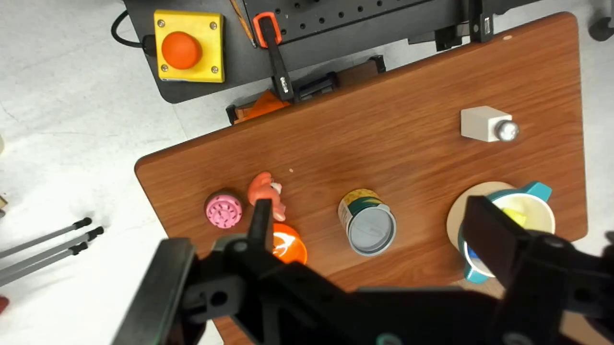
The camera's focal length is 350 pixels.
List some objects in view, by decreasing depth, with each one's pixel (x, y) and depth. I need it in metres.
- teal and white pot: [529, 203]; 0.481 m
- tin can: [370, 224]; 0.454 m
- black orange clamp: [267, 30]; 0.437 m
- pink round toy: [224, 211]; 0.432 m
- white pepper grinder: [485, 123]; 0.425 m

